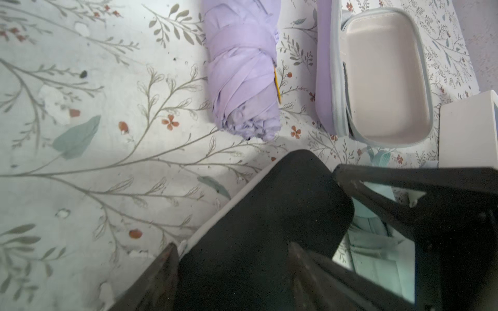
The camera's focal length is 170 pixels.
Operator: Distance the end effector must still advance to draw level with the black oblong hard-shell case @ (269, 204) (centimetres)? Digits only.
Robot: 4
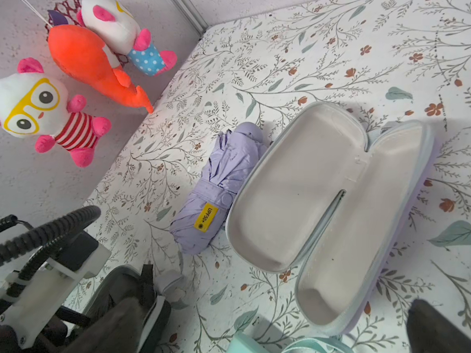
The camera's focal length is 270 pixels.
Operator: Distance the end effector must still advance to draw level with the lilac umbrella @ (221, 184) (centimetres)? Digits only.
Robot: 23
